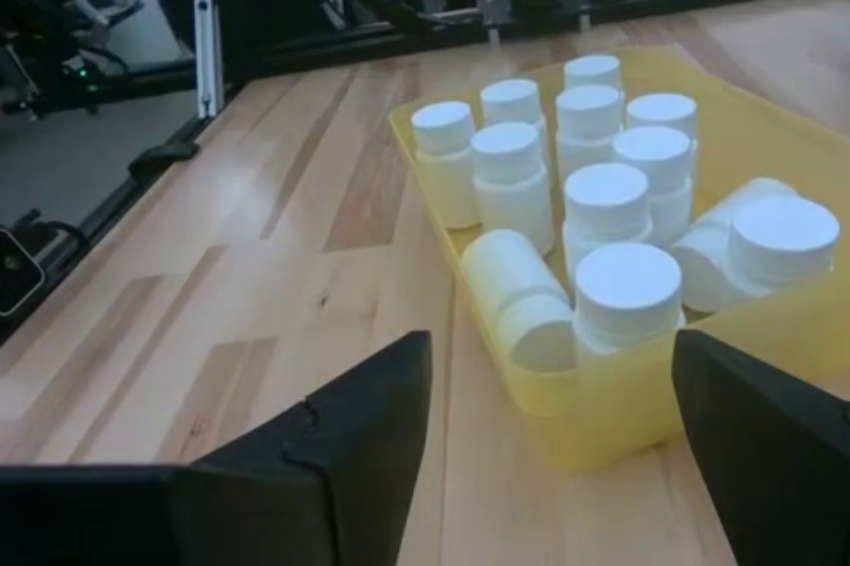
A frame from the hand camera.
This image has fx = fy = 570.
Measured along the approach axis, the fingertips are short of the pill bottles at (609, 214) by 137mm.
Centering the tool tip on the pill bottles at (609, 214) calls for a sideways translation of 35mm right.
